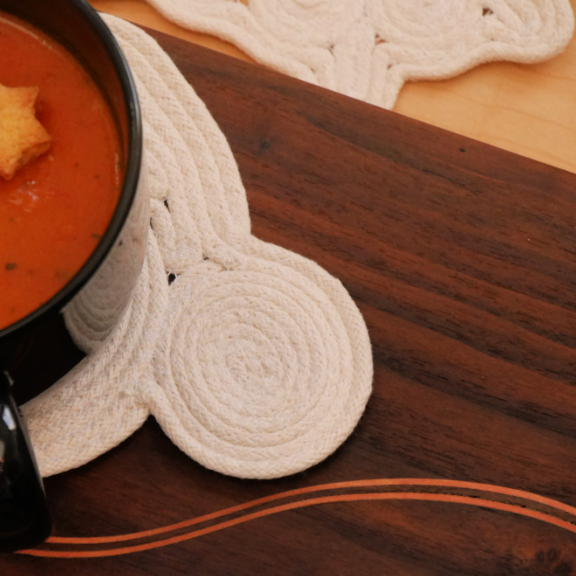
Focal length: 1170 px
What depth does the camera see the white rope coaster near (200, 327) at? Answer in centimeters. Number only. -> 38.7
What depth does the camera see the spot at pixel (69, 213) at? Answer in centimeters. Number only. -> 34.0
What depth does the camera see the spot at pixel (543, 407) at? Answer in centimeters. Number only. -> 38.4
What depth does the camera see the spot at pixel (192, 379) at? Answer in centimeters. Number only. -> 38.1
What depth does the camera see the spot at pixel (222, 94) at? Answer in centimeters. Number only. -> 41.5
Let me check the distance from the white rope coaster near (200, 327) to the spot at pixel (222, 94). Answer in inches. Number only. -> 3.4
